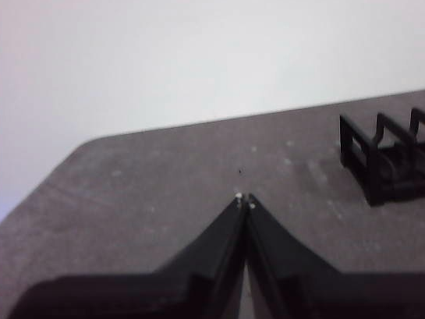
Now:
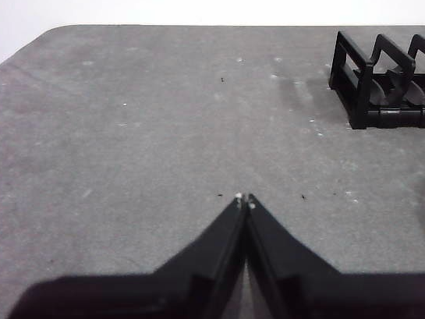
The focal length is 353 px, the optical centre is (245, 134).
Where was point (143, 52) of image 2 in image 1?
[166, 155]
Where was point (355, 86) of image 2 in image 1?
[364, 164]
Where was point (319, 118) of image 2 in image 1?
[336, 199]
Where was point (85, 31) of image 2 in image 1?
[112, 142]
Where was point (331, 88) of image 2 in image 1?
[344, 166]
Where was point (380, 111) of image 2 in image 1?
[394, 186]
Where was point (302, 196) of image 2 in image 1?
hidden
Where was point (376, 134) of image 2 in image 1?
[395, 209]
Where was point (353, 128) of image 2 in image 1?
[371, 205]
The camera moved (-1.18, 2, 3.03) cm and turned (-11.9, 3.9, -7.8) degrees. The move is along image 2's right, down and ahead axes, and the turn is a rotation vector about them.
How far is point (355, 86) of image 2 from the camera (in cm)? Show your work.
In image 1: (364, 164)
Lens distortion: small
Corrected for the turn = (364, 164) rotated by (11.9, -3.9, 7.8) degrees = (338, 105)
Parallax in y = 105 - 86 = 19 px
Pixels from centre = 105 - 134 = -29 px
Depth = (focal length * move down - pixels from centre * move ahead) / parallax = (353 * 2 - (-29) * 3.03) / 19 = (706 - (-87.87)) / 19 = 793.87 / 19 = 41.8 cm
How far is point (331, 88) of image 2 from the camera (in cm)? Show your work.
In image 1: (344, 166)
Lens distortion: small
Corrected for the turn = (344, 166) rotated by (11.9, -3.9, 7.8) degrees = (318, 104)
Parallax in y = 104 - 88 = 16 px
Pixels from centre = 104 - 134 = -30 px
Depth = (focal length * move down - pixels from centre * move ahead) / parallax = (353 * 2 - (-30) * 3.03) / 16 = (706 - (-90.9)) / 16 = 796.9 / 16 = 49.8 cm
